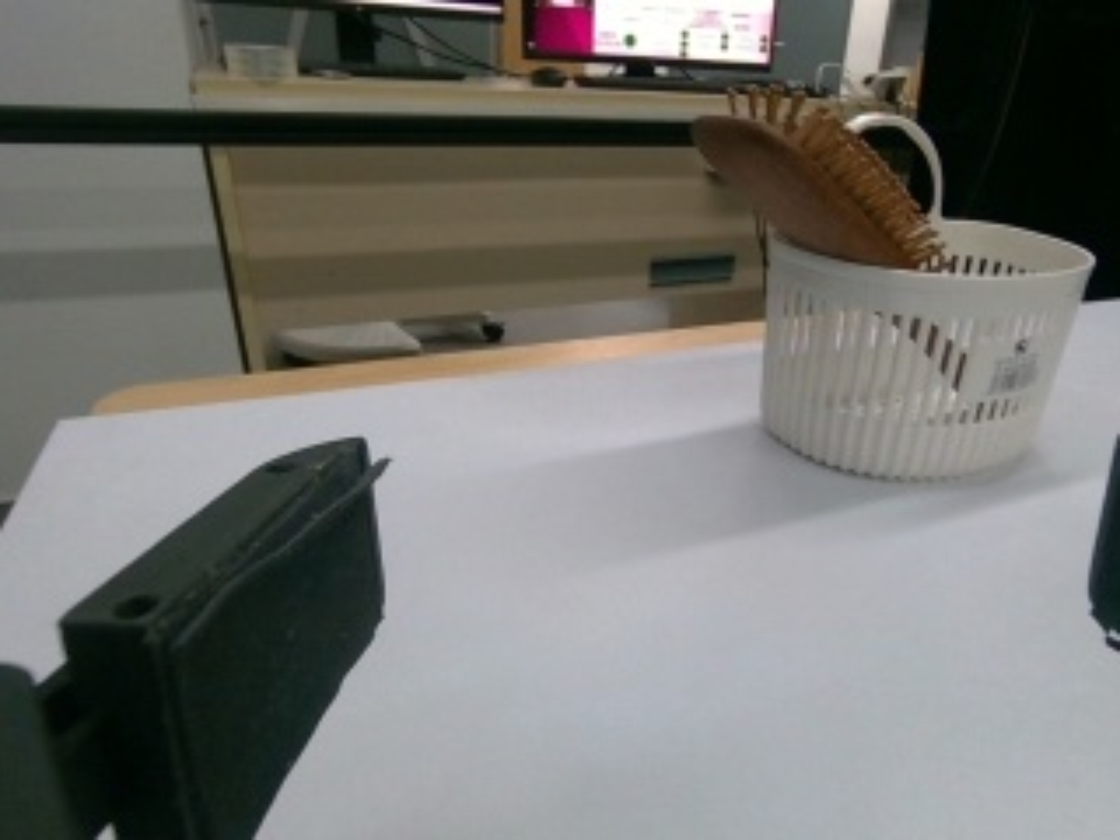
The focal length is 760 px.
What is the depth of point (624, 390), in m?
0.447
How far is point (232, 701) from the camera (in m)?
0.063
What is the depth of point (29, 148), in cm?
109.4
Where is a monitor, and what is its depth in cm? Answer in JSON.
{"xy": [642, 36], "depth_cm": 175.1}
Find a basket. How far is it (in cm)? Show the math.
Pixel: (911, 355)
Opposite edges: (772, 259), (1059, 359)
Span in the image = √((1059 − 772)² + (359 − 259)²) = 304 px
Physical span ≈ 14.3 cm
Depth = focal length × physical span / span in the image = 760 × 14.3 / 304 = 35.8 cm
